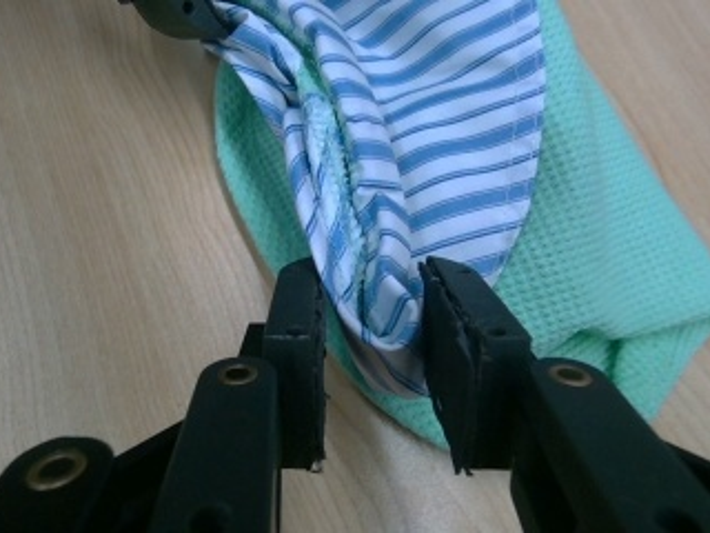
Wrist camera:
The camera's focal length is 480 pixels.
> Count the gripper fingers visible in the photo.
There are two gripper fingers.
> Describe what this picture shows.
A black two-fingered gripper is closed around a fold of blue and white striped fabric, with a textured mint-green cloth beneath it on a wood-grain surface.
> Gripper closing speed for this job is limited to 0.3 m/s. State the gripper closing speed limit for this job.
0.3 m/s
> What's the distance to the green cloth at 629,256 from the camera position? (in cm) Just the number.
14.6
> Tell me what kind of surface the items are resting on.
They are resting on a light wood-grain surface.
